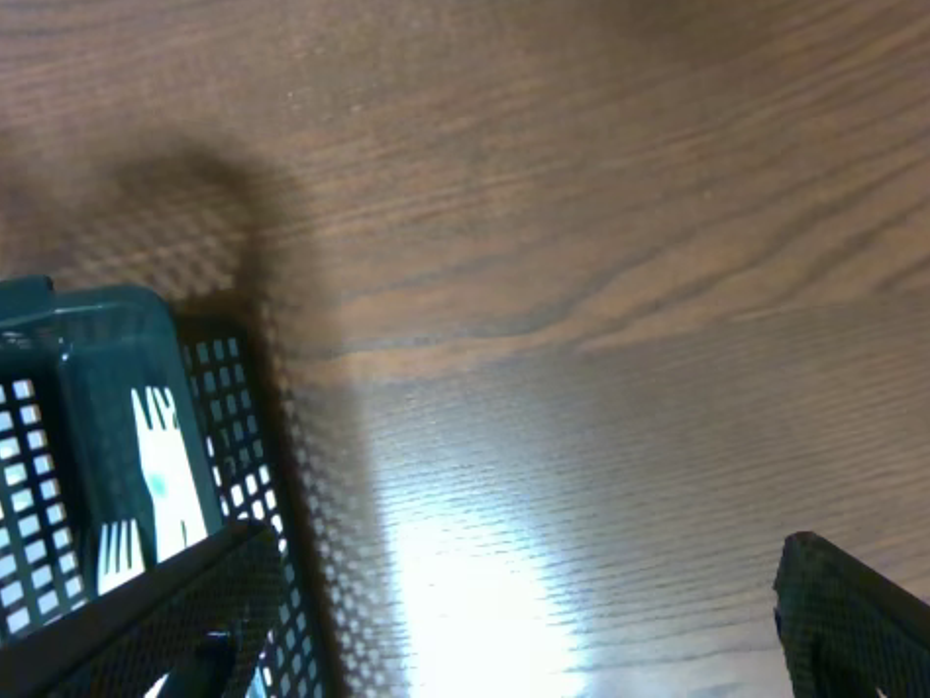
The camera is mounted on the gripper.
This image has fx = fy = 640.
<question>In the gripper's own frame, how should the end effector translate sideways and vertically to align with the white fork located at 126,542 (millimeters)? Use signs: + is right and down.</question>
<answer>[-202, 153]</answer>
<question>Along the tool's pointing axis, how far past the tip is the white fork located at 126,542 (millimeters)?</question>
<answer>175</answer>
